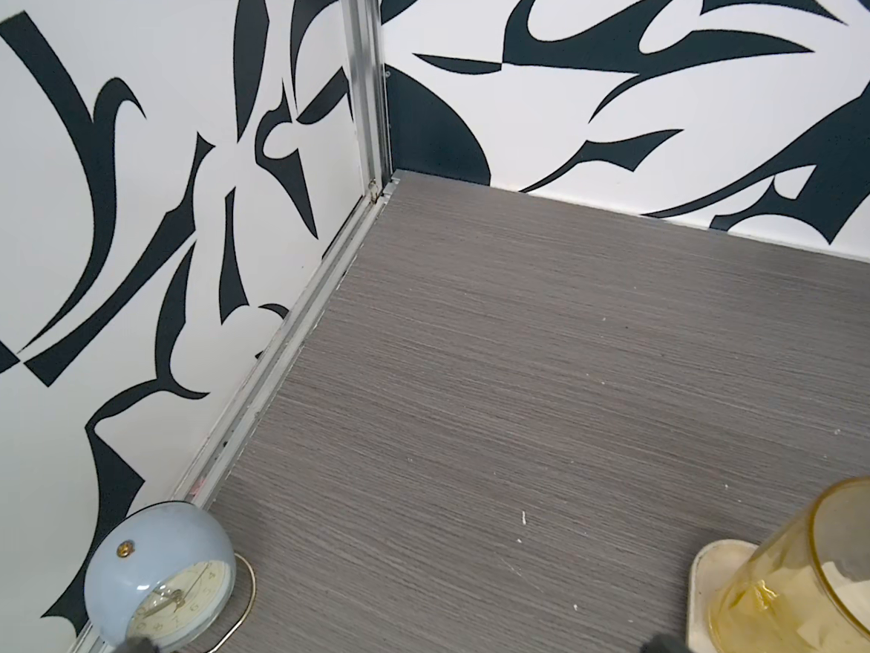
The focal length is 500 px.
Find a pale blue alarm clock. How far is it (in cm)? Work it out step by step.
Pixel: (161, 574)
Endpoints: (122, 522), (197, 635)
Size in the image = sqrt((197 - 122)^2 + (635 - 522)^2) = 136 px
Actual size ≈ 8.5 cm
Distance from the camera = focal length * actual size / size in the image = 500 * 8.5 / 136 = 31.2 cm
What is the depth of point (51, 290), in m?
0.311
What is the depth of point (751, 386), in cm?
43.3
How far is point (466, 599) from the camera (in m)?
0.353
